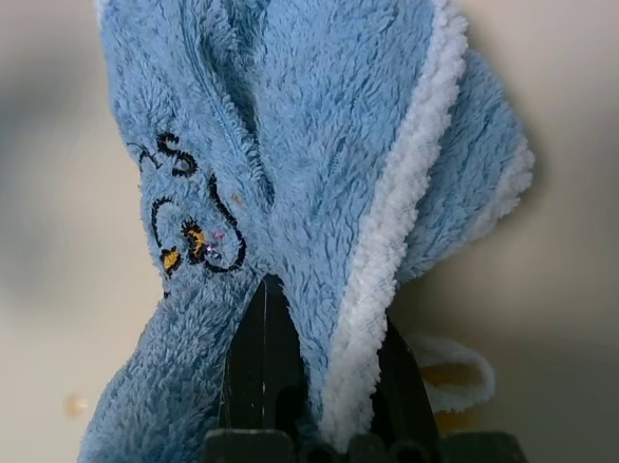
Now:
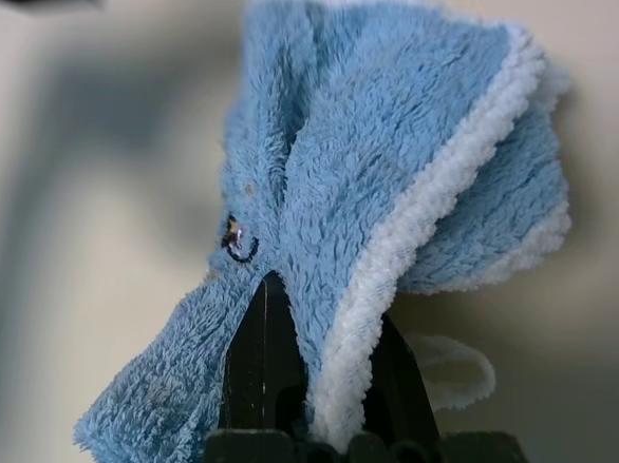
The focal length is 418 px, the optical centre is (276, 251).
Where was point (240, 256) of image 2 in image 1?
moved
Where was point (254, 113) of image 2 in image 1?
moved
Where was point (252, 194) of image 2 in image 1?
moved
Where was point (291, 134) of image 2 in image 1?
moved
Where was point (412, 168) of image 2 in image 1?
moved
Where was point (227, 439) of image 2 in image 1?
on the gripper
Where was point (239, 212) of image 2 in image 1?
moved
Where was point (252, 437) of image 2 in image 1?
on the gripper
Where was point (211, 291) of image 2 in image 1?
moved
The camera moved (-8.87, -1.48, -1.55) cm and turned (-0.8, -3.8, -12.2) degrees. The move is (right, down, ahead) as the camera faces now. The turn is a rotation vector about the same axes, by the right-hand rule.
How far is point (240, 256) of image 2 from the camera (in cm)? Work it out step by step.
Same point in image 1: it moved, so can't triangulate
Depth ≈ 12.0 cm
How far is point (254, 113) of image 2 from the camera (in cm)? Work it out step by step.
Same point in image 1: it moved, so can't triangulate
Depth ≈ 12.2 cm
